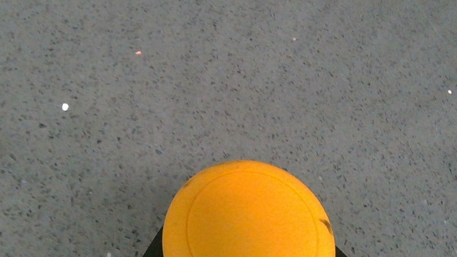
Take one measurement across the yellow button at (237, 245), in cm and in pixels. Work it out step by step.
True size: about 3.8 cm
Opposite edges: (162, 245), (334, 245)
Size in the image = 334 - 162 = 172 px
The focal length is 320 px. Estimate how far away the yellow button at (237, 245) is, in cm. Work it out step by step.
Distance from the camera = focal length * true size / size in the image = 320 * 3.8 / 172 = 7.1 cm
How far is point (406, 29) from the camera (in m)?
0.30
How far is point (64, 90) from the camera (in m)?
0.18
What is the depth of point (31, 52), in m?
0.19
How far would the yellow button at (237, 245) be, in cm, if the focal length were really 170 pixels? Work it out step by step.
Distance from the camera = focal length * true size / size in the image = 170 * 3.8 / 172 = 3.8 cm
